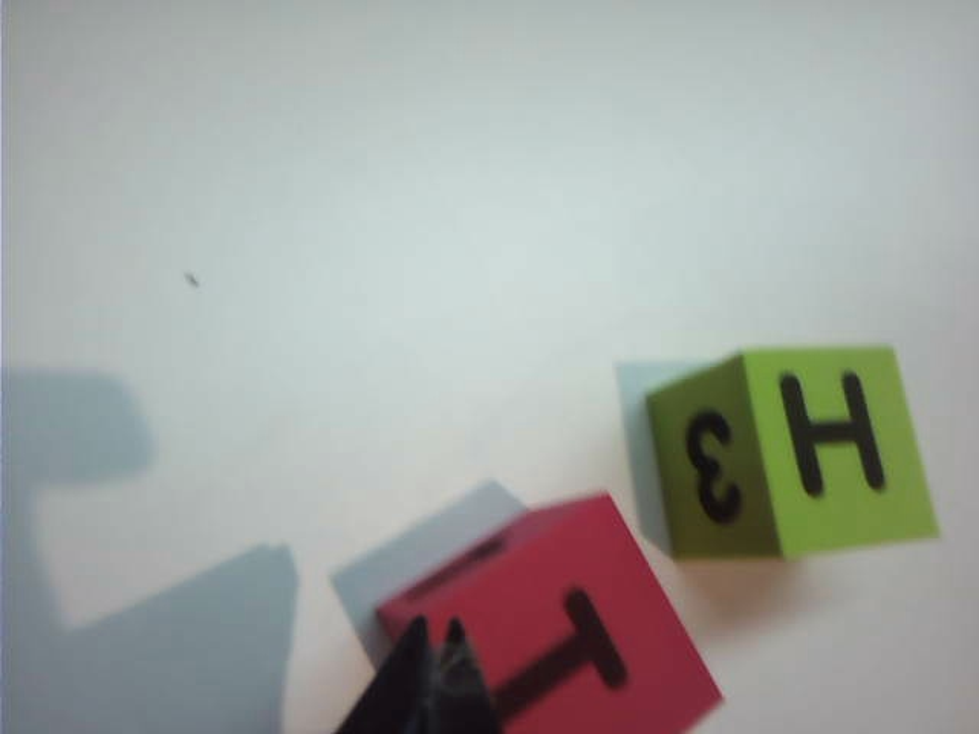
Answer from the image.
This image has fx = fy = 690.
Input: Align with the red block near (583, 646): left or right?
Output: right
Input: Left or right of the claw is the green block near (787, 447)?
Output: right
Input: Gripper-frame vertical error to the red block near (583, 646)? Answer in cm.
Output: down: 3.7 cm
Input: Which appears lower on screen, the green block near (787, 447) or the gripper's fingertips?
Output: the gripper's fingertips
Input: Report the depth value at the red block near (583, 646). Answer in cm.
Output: 14.0 cm
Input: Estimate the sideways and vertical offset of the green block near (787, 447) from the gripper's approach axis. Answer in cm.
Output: right: 7.9 cm, then down: 2.2 cm
